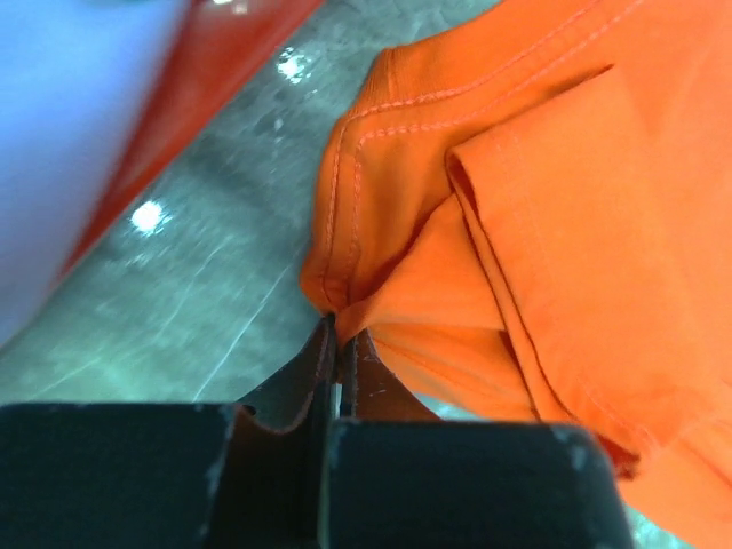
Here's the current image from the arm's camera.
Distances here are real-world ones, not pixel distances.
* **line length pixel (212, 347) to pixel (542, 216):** 12.5 cm.
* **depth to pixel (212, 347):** 15.5 cm.
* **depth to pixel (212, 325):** 15.2 cm.
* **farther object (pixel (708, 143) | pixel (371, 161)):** Pixel (708, 143).
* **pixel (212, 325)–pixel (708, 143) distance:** 19.9 cm.
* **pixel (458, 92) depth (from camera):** 14.3 cm.
